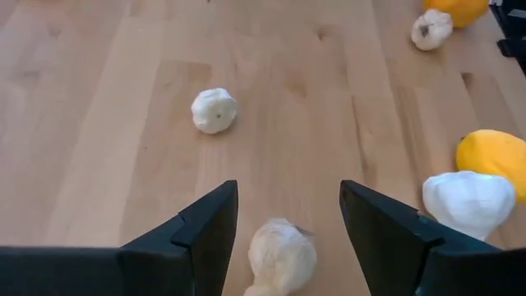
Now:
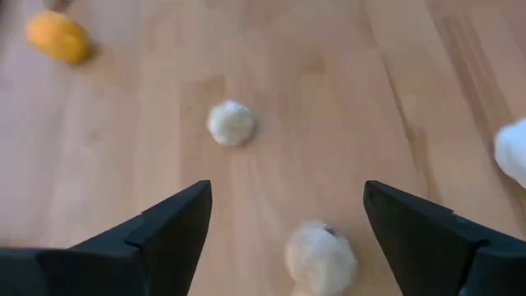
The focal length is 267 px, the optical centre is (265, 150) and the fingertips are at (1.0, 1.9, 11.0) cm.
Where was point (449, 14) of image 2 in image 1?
[401, 84]
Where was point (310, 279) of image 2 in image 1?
[278, 270]
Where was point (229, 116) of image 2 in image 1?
[219, 102]
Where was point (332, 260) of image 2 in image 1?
[301, 254]
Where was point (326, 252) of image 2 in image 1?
[297, 245]
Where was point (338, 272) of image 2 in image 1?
[303, 267]
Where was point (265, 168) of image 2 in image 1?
[237, 163]
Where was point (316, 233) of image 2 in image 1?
[287, 228]
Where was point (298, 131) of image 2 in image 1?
[273, 137]
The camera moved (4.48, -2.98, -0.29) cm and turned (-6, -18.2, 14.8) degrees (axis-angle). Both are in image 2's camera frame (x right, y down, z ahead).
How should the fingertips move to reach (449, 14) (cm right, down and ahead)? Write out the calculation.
In image 1: (401, 84)
Lens distortion: small
Corrected for the turn = (401, 84) rotated by (6, 18.2, -14.8) degrees = (508, -24)
Parallax in x = 508 − 449 = 59 px
Pixels from centre = 508 − 265 = 243 px
Depth = (focal length × move right − pixels from centre × move ahead) ÷ parallax = (267 × 4.48 − 243 × (-0.29)) ÷ 59 = (1196.16 − (-70.47)) ÷ 59 = 1266.63 ÷ 59 = 21.5 cm
Right of the camera ≈ 15.1 cm
Down from the camera ≈ -11.1 cm
From the fingertips = (right, down, depth) − fingertips = (15.1, -11.1, 21.5) − (1.0, 1.9, 11.0) = (14.1, -13.0, 10.5) cm
Between the fingers? no
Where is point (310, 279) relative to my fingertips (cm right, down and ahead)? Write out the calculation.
In image 1: (278, 270)
Lens distortion: small
Corrected for the turn = (278, 270) rotated by (6, 18.2, -14.8) degrees = (393, 228)
Parallax in x = 393 − 310 = 83 px
Pixels from centre = 393 − 265 = 128 px
Depth = (focal length × move right − pixels from centre × move ahead) ÷ parallax = (267 × 4.48 − 128 × (-0.29)) ÷ 83 = (1196.16 − (-37.12)) ÷ 83 = 1233.28 ÷ 83 = 14.9 cm
Right of the camera = (x − centre x) × depth ÷ focal length = (310 − 265) × 14.9 ÷ 267 = 2.5 cm
Down from the camera = (y − centre y) × depth ÷ focal length = (279 − 150) × 14.9 ÷ 267 = 7.2 cm
From the fingertips = (right, down, depth) − fingertips = (2.5, 7.2, 14.9) − (1.0, 1.9, 11.0) = (1.5, 5.3, 3.9) cm
Between the fingers? no
